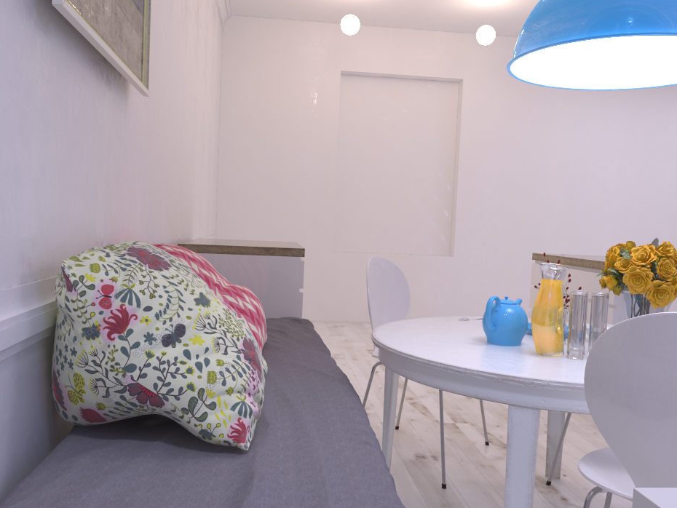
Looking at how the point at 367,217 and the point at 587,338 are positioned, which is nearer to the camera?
the point at 587,338

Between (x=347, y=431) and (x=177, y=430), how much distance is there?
1.31 feet

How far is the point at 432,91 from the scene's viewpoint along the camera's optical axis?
658 centimetres

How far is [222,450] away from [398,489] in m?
1.21

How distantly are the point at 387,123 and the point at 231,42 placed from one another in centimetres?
172

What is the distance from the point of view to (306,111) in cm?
632

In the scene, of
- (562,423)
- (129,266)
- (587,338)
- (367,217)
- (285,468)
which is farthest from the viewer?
(367,217)

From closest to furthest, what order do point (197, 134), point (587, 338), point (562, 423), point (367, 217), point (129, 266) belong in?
point (129, 266) → point (587, 338) → point (562, 423) → point (197, 134) → point (367, 217)

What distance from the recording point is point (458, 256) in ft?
21.5

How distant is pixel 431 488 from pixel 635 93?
5643mm

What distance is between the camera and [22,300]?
1308 millimetres

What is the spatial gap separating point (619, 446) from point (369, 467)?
0.52m

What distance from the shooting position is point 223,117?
6.24m

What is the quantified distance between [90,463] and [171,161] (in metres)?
2.23

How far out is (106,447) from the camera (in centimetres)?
135

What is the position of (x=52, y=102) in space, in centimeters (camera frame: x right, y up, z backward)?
(-65, 34, -147)

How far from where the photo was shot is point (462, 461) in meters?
2.72

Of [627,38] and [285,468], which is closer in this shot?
[285,468]

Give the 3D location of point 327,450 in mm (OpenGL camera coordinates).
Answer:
(-23, -431, -1409)

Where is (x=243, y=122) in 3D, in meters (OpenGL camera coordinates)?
(-0.92, 1.27, -6.26)

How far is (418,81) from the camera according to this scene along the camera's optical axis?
656 cm

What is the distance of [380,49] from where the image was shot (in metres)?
6.37

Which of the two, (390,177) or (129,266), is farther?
(390,177)
